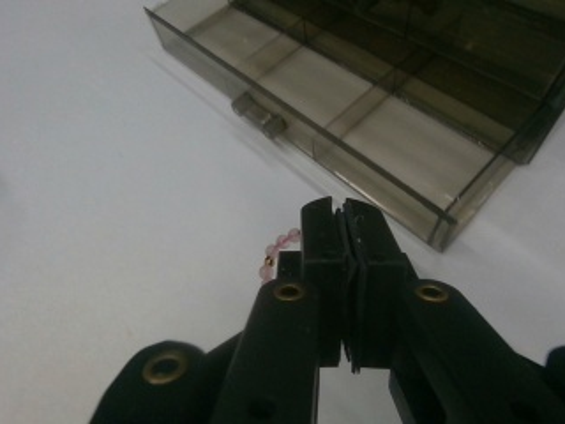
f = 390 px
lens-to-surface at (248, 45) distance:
26 cm
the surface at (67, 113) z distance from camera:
25 cm
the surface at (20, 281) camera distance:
19 cm
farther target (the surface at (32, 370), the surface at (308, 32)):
the surface at (308, 32)
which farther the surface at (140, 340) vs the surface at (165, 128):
the surface at (165, 128)
